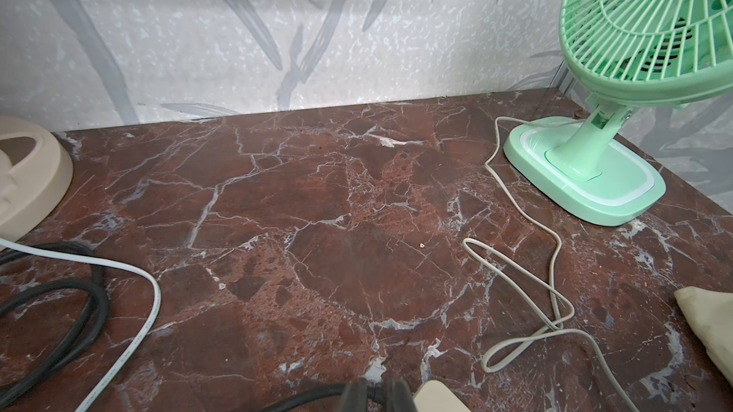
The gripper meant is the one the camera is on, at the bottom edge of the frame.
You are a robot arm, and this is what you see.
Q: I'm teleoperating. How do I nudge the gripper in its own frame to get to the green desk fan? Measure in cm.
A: Measured from the fingertips in the gripper frame, the green desk fan lies 24.5 centimeters right, 11.4 centimeters up and 22.2 centimeters forward.
